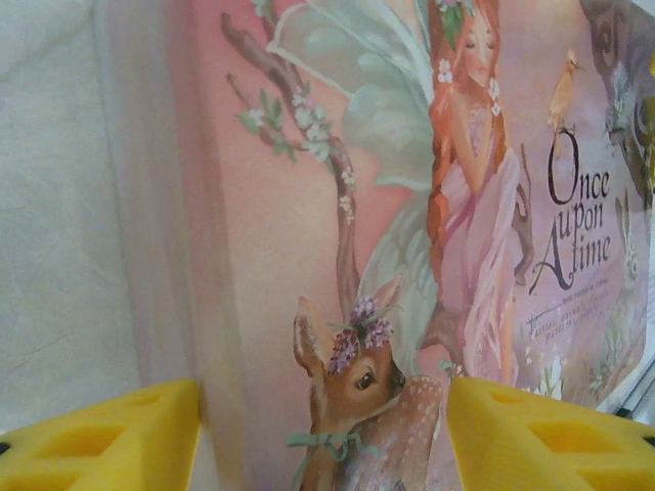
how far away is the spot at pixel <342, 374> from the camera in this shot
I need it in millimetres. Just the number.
84
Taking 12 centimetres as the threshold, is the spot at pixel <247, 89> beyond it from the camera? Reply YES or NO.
NO
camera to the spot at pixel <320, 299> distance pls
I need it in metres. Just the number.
0.081
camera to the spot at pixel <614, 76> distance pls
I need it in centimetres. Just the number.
16.6
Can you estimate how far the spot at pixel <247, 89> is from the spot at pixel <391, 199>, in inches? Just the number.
1.5
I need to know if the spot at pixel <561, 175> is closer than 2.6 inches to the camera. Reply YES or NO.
NO
